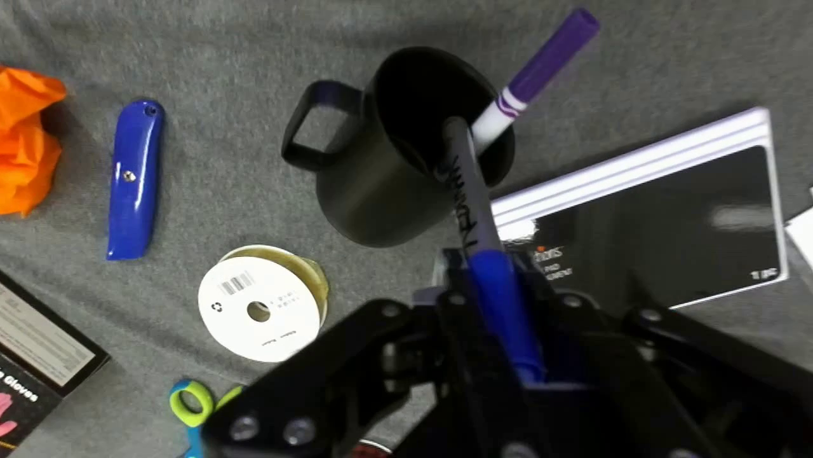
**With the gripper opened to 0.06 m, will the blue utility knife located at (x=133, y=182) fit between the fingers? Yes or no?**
yes

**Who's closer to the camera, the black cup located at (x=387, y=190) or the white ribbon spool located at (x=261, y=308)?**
I'd say the black cup.

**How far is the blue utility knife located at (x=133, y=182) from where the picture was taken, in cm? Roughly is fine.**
The camera is 35 cm from the blue utility knife located at (x=133, y=182).

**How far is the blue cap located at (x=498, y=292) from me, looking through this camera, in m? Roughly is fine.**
Approximately 0.14 m.

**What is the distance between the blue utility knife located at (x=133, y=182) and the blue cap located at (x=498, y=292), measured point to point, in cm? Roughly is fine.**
It comes to 31 cm.

